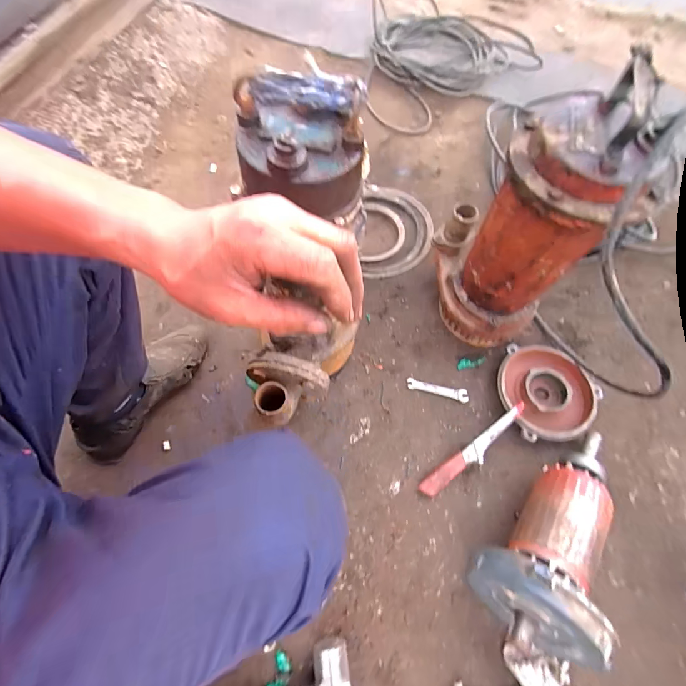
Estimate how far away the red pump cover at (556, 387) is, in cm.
70.2
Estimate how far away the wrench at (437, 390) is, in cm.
71.7
